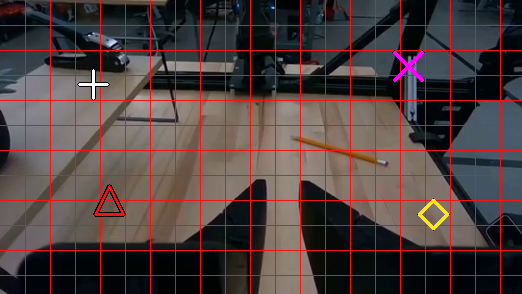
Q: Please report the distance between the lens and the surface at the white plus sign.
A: ~42.5cm.
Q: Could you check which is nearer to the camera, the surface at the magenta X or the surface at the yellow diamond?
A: The surface at the yellow diamond.
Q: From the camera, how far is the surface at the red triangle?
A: ~43.4cm.
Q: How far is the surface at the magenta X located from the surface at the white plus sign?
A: ~67.3cm.
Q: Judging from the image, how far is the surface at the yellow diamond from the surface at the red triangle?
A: ~52.6cm.
